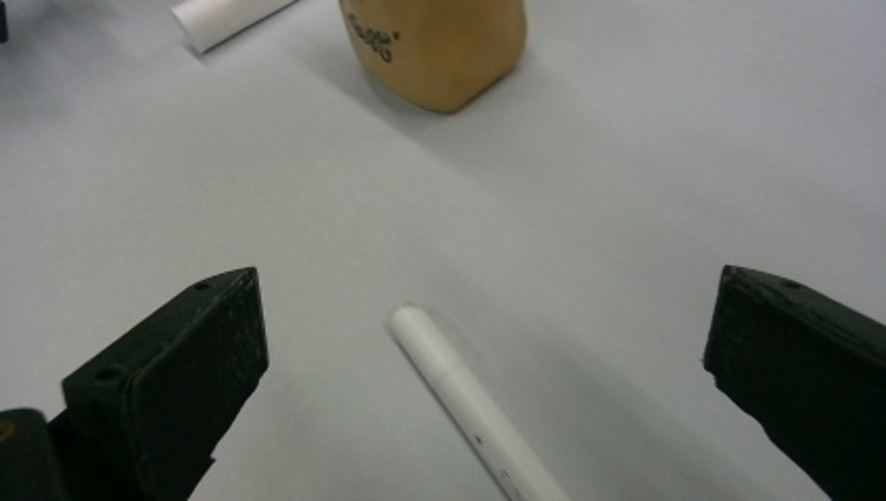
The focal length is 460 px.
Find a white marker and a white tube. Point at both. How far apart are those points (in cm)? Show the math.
White marker: at (519, 470), depth ≈ 12.0 cm
White tube: at (214, 19), depth ≈ 24.5 cm
Offset in the image plane ≈ 23.4 cm
Depth offset = 24.5 − 12.0 = 12.5 cm
Total distance = √(offset in the image plane² + depth offset²) = √(23.4² + 12.5²) = 26.5 cm
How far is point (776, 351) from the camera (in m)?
0.074
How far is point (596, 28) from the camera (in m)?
0.221
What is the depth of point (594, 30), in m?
0.220
